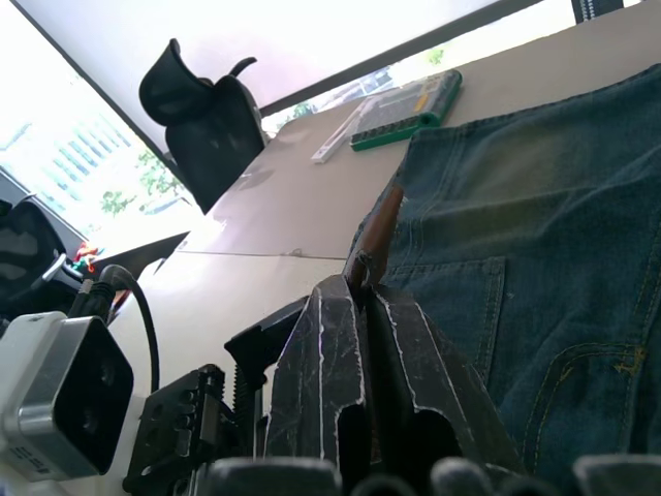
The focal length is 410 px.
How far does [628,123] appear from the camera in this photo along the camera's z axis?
0.33m

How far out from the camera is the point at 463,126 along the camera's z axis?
19.01 inches

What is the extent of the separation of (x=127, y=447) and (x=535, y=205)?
314 millimetres

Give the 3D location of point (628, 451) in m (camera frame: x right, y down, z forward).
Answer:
(0.134, 0.091, 0.183)

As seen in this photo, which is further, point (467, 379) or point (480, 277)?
point (480, 277)

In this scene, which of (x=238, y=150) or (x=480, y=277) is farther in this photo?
(x=238, y=150)

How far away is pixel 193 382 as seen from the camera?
15.9 centimetres

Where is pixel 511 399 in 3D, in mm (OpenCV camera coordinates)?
(100, 84, 227)

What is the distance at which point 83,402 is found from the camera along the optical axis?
0.12m

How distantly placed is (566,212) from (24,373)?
0.32 m

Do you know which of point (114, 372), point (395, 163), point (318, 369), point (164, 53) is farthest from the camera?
point (164, 53)

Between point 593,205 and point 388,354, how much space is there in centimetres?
28.1

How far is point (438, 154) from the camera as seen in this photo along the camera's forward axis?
0.47 m

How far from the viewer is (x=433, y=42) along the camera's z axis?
76.8 centimetres

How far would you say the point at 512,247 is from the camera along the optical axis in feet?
1.01

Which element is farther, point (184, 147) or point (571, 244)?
point (184, 147)

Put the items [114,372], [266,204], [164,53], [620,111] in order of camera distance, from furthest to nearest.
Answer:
[164,53], [266,204], [620,111], [114,372]

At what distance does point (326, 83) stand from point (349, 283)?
95.6cm

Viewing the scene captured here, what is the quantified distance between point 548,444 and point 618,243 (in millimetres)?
137

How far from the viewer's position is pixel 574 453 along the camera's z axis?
0.19m

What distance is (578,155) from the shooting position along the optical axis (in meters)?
0.34

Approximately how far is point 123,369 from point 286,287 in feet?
1.05

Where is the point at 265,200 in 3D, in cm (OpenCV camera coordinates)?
(-11.1, -8.1, 68.6)
